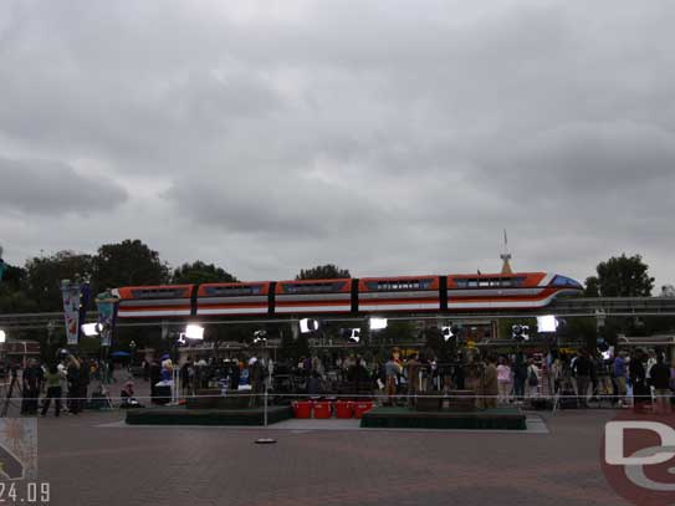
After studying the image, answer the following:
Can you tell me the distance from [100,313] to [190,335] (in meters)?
8.93

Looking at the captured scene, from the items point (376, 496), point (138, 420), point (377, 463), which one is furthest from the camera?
point (138, 420)

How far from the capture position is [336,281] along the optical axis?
4278 cm

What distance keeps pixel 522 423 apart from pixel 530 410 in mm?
4924

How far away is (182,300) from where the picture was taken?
45059 millimetres

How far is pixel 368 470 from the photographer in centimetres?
951

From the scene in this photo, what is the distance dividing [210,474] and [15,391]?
22.9 metres

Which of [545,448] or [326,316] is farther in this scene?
[326,316]

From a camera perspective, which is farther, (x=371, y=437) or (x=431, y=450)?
(x=371, y=437)

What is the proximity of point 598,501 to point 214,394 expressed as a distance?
1147 cm

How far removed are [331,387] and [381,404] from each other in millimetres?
2353

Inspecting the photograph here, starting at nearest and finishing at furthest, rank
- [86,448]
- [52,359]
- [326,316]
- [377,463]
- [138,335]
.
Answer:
[377,463] < [86,448] < [52,359] < [326,316] < [138,335]

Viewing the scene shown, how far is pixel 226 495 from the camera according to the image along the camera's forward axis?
25.6 feet

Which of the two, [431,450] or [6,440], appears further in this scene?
[431,450]

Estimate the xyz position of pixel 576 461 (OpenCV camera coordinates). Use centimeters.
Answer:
(355, 311, 1011)

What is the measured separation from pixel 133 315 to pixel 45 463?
3712 centimetres

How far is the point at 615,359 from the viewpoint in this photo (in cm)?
1940

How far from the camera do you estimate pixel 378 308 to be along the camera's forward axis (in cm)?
4112

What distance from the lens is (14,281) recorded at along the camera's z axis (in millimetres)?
77101

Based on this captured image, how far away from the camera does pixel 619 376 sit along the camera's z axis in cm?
1918

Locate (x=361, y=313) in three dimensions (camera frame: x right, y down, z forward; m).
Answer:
(1.48, 3.82, 42.65)

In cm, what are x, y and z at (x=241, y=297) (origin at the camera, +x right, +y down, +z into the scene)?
(-617, 289, 4389)

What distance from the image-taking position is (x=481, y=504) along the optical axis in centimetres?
727
